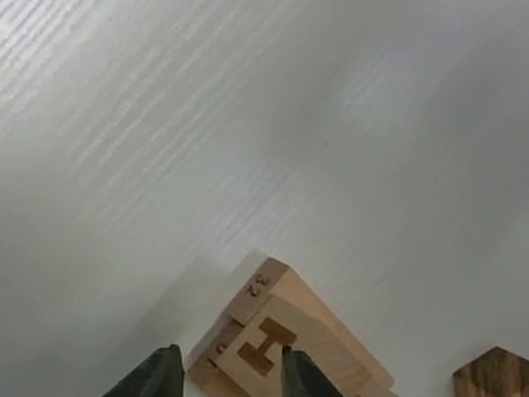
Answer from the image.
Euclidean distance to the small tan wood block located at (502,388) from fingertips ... 16.1cm
